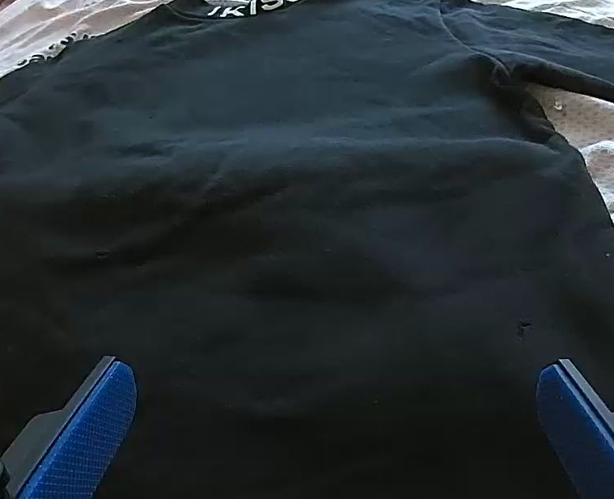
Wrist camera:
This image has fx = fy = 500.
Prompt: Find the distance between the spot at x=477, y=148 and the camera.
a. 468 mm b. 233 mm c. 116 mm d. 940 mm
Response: b. 233 mm

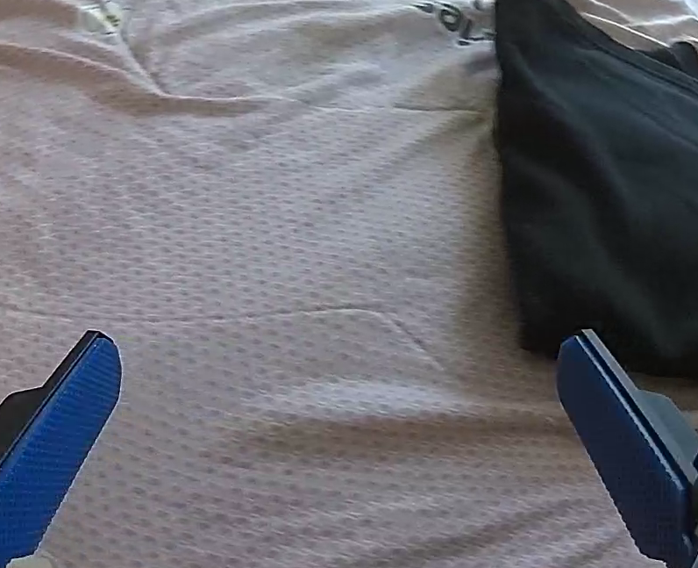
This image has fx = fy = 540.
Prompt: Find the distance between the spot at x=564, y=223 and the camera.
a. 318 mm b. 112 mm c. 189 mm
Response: c. 189 mm

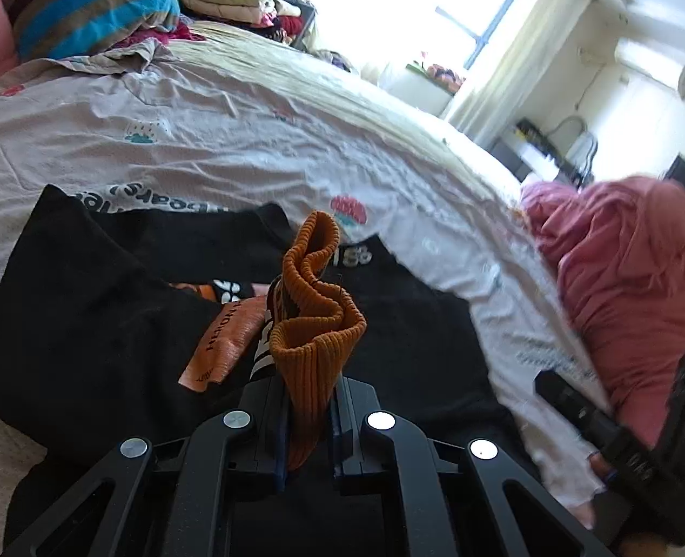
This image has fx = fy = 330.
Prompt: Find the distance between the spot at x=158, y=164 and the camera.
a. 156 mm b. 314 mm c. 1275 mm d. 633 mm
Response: b. 314 mm

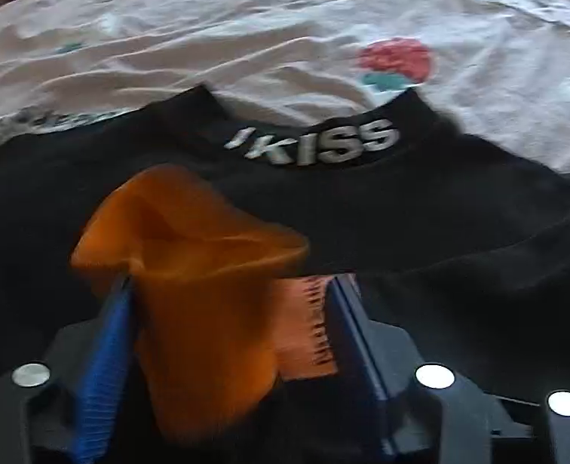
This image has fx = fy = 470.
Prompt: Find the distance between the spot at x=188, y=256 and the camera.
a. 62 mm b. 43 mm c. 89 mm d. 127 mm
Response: d. 127 mm

